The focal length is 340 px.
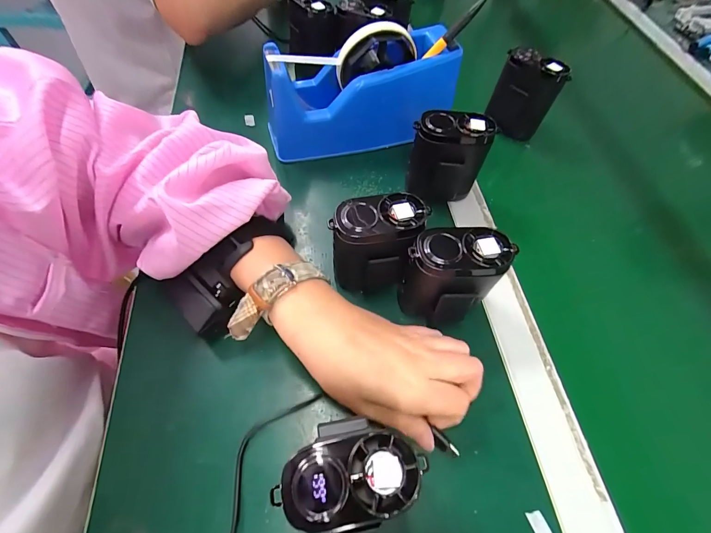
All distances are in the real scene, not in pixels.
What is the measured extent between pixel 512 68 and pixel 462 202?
16.8 cm

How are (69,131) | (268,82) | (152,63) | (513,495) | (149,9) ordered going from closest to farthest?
(69,131) → (513,495) → (268,82) → (149,9) → (152,63)

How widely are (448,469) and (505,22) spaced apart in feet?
4.354

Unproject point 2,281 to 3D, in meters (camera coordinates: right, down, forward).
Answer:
(-0.203, 0.008, 0.198)

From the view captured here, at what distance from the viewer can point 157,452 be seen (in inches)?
9.62

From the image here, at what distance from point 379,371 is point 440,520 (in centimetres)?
10.9

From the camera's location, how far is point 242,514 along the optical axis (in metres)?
0.221

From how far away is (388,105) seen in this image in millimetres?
363

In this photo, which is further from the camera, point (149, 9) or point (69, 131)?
point (149, 9)

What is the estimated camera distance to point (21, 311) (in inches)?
8.26

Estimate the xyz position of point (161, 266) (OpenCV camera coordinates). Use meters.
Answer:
(-0.136, 0.000, 0.240)

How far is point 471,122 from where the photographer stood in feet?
0.997

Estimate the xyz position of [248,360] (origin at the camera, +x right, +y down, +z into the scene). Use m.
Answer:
(-0.082, 0.073, 0.265)

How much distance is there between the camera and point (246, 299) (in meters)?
0.232

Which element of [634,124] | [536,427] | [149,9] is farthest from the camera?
[634,124]

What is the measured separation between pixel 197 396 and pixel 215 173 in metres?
0.168

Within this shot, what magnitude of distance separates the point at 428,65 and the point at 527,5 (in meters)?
1.015

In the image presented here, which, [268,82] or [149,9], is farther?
[149,9]

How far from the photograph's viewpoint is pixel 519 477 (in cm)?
24.0

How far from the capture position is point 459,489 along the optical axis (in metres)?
0.233

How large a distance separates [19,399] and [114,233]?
0.122m

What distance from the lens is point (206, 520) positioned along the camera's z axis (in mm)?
218

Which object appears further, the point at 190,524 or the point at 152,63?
the point at 152,63
